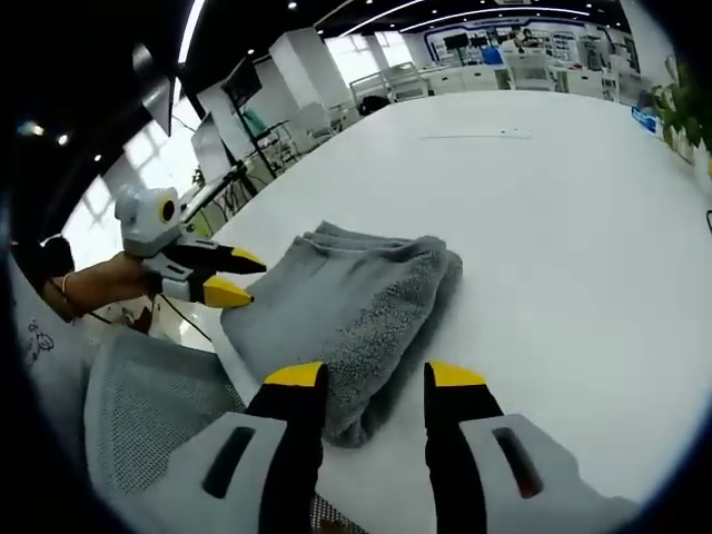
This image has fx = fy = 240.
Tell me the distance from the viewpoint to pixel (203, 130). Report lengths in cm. 64.2 cm.
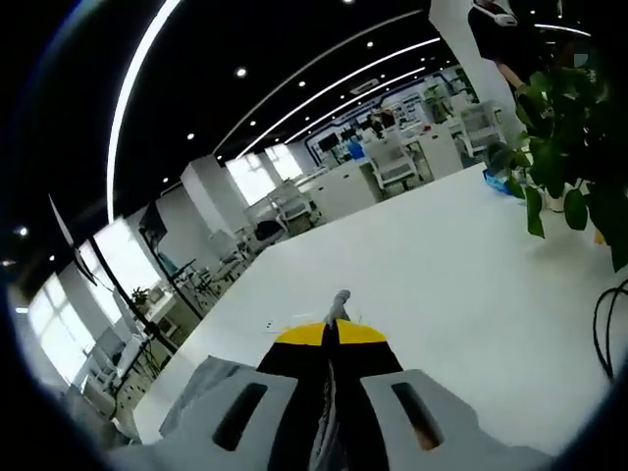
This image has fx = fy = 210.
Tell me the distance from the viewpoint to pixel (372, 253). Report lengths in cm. 55.2 cm.
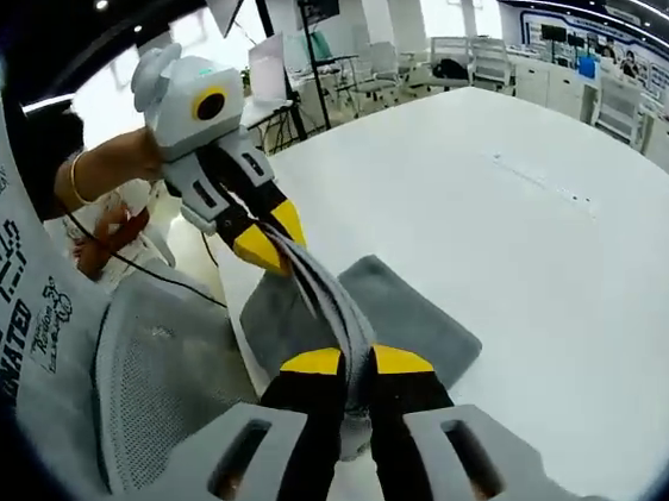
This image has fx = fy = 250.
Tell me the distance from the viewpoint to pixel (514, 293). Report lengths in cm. 25.0 cm.
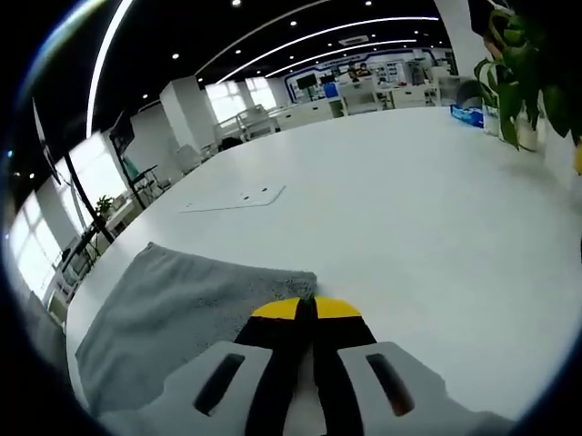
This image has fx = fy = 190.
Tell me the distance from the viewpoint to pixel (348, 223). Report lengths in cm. 18.7 cm.
